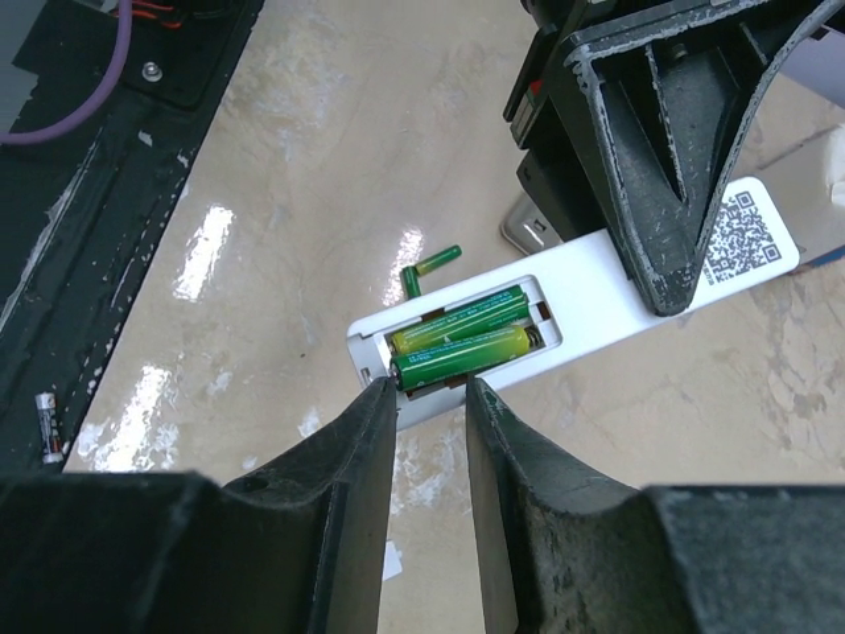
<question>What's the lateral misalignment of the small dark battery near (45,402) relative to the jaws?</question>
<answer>Centering the tool tip on the small dark battery near (45,402) calls for a sideways translation of 9.3 inches to the left.</answer>
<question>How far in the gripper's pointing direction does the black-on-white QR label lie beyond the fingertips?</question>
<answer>Measured along the approach axis, the fingertips are short of the black-on-white QR label by 1.7 inches.</answer>
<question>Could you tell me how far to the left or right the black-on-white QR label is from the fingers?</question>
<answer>Compared with the fingertips, the black-on-white QR label sits off to the side by 4.0 inches to the right.</answer>
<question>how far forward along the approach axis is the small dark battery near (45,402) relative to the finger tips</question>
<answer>Moving straight along its axis, the tool tip reaches the level of the small dark battery near (45,402) after 3.3 inches.</answer>
